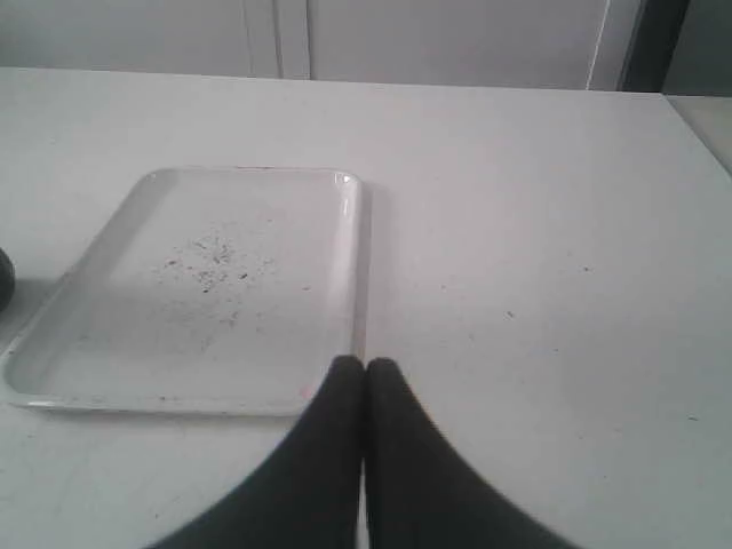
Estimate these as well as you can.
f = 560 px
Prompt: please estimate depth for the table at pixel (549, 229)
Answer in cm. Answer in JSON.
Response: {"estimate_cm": 44.6}

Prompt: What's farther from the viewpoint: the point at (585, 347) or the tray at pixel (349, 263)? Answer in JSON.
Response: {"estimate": "tray at pixel (349, 263)"}

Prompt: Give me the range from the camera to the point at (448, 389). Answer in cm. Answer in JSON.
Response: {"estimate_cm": 31.8}

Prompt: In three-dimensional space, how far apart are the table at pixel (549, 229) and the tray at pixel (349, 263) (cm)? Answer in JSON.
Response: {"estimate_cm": 16.4}

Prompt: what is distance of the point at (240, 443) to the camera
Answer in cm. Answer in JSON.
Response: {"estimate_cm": 29.0}

